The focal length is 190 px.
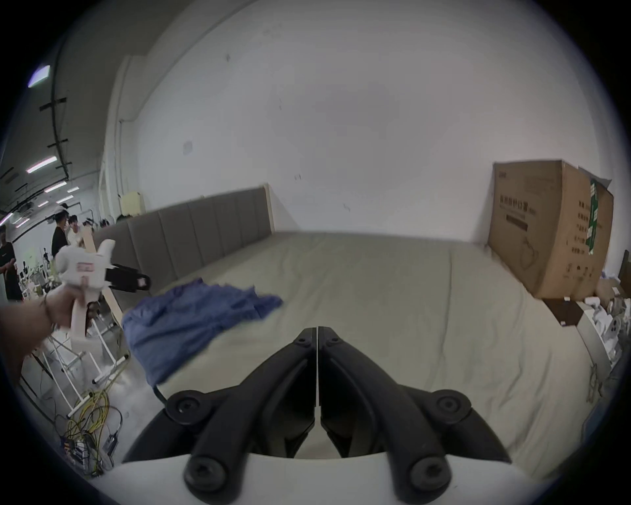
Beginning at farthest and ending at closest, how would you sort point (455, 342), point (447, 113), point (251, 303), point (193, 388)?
1. point (447, 113)
2. point (251, 303)
3. point (455, 342)
4. point (193, 388)

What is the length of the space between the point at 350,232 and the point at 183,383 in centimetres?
113.4

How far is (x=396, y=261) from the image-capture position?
0.729 m

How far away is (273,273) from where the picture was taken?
2.395 feet

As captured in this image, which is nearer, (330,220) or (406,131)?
(406,131)

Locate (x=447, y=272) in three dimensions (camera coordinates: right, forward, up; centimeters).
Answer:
(50.5, 59.4, -7.5)

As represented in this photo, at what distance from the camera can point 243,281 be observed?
2.261 feet

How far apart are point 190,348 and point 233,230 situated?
0.799 metres

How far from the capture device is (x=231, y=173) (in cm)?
141.0

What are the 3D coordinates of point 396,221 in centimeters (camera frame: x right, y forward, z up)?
(49.0, 104.9, 19.1)

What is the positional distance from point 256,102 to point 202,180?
3.134 feet

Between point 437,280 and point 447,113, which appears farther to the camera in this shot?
point 447,113

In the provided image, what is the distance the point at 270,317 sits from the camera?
1.568 ft

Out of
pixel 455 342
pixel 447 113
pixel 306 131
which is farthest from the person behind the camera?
pixel 306 131

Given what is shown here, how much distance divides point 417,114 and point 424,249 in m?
0.762

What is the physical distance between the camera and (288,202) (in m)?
1.302

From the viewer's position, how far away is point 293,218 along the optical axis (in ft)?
4.379

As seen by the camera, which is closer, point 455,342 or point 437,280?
point 455,342

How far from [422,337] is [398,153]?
962mm

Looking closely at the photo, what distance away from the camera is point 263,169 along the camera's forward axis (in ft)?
4.209

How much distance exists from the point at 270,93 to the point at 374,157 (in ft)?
3.011

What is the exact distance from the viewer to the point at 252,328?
0.437 meters

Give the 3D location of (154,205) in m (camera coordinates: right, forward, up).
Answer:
(-2.691, 2.307, 0.792)
